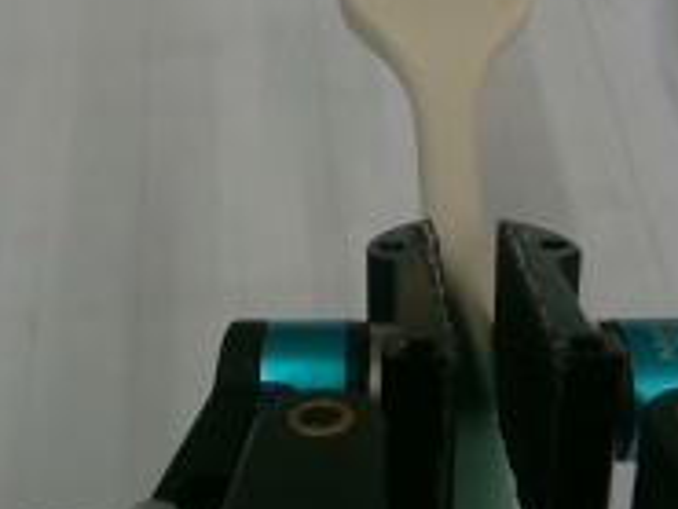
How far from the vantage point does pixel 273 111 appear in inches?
8.36

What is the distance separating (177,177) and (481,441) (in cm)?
13.4

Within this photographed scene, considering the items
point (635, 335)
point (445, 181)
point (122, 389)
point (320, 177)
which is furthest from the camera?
point (320, 177)

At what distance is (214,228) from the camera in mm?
195

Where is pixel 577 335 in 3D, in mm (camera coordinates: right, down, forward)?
(21, 7, 69)

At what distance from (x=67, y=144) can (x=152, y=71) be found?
0.101 feet

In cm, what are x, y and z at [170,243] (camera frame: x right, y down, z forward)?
(-4.0, -0.3, 19.3)

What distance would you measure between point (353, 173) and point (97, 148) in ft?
0.22

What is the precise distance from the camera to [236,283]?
0.19m

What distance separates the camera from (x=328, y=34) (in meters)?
0.23

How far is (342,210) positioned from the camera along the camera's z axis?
0.20m

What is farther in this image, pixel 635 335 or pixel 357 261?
pixel 357 261

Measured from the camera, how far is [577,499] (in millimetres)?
70

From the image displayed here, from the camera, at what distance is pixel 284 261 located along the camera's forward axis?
0.19 meters

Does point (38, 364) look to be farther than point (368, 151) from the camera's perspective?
No

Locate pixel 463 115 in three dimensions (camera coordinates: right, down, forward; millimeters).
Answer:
(17, -19, 110)

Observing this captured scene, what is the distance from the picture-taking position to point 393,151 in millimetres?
205

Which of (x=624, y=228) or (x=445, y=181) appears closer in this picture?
(x=445, y=181)

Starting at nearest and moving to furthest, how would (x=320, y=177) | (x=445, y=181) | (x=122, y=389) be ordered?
(x=445, y=181) < (x=122, y=389) < (x=320, y=177)

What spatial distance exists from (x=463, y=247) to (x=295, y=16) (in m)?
0.15

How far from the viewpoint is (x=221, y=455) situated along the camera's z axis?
65mm

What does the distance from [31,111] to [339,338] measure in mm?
166
